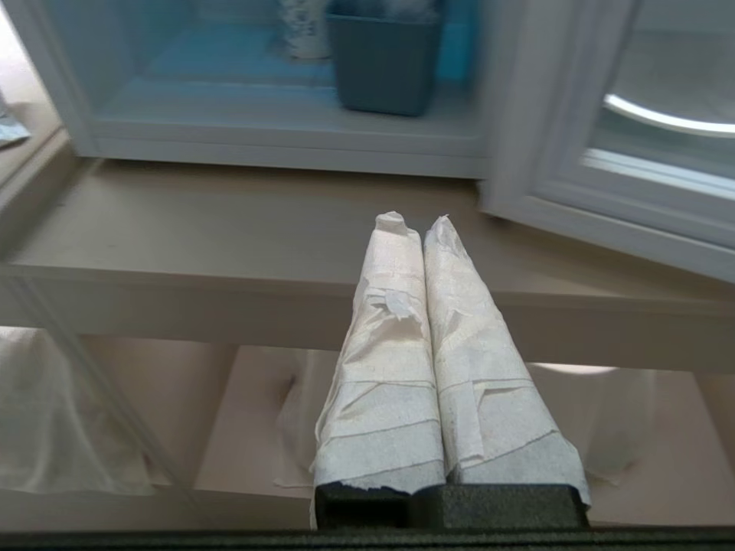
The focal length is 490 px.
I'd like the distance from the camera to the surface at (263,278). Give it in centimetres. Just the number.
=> 35.9
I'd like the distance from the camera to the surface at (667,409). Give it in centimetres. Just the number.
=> 80.1
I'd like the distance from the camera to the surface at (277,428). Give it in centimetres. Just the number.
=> 79.8
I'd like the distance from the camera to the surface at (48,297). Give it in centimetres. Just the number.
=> 40.7
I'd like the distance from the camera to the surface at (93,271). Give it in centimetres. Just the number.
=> 37.0
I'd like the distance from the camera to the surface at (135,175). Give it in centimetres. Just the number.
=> 44.2
